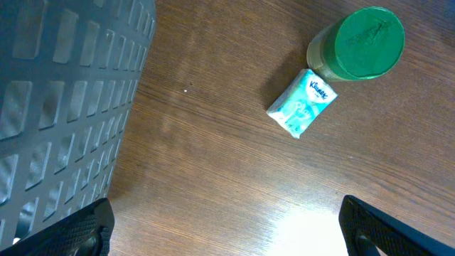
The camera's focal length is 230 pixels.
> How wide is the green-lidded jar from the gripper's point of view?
approximately 2.5 inches
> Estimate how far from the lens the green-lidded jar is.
approximately 8.5 inches
